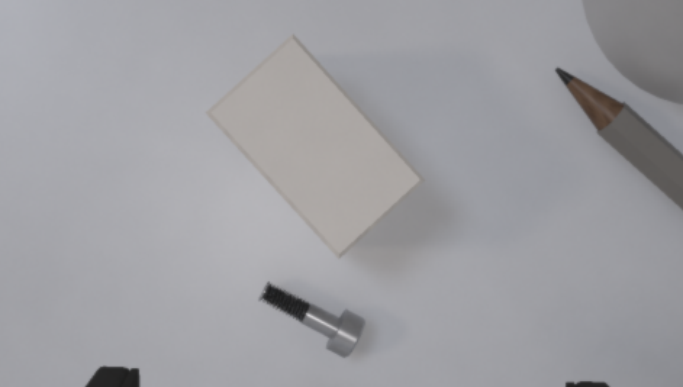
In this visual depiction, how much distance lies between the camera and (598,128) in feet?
0.80

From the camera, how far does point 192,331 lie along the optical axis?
0.24 meters

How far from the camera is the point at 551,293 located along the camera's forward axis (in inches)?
9.79

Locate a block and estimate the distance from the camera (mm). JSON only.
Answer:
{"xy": [315, 147], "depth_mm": 205}

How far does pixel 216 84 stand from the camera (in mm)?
242

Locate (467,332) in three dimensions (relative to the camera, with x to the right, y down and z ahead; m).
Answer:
(0.033, 0.037, 0.247)

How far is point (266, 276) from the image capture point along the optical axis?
0.799 ft

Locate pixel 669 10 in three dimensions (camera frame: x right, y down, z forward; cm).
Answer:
(7.1, -4.0, 20.3)

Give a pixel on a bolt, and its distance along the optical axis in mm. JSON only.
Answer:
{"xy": [318, 319], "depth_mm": 236}

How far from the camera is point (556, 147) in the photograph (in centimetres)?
24.8

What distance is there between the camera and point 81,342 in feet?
0.79

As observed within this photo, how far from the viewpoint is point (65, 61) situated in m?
0.24
